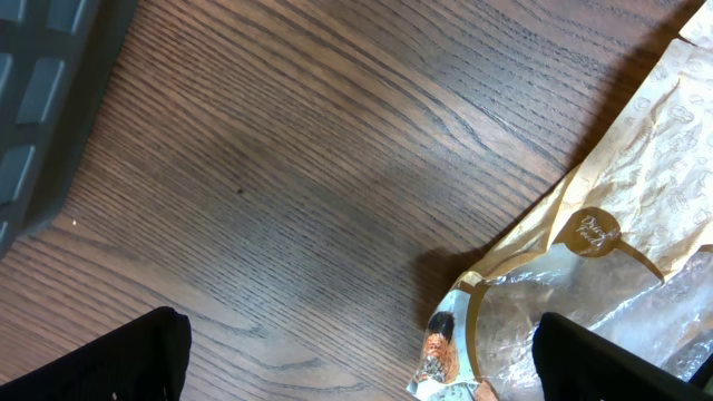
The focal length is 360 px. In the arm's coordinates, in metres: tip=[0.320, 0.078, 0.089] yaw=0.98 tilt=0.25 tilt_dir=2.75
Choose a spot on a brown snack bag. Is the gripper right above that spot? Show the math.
Brown snack bag: at (603, 261)
Spot straight below the gripper: (365, 225)
Error right in the image ≈ 0.107 m
Error up in the image ≈ -0.004 m
Image right, in the arm's axes = (cos(yaw), sin(yaw)) = (cos(0.98), sin(0.98)) = (0.557, 0.830)
Image up, in the arm's axes = (-sin(yaw), cos(yaw)) = (-0.830, 0.557)
Move = error right * image right + error up * image up = 0.107 * (0.557, 0.830) + (-0.004) * (-0.830, 0.557) = (0.063, 0.087) m
Goal = tip + move = (0.320, 0.078) + (0.063, 0.087) = (0.383, 0.165) m
Length of the move = sqrt(0.063^2 + 0.087^2) = 0.107 m
Lined up (within 0.02 m)? 0.107 >= 0.02, so no
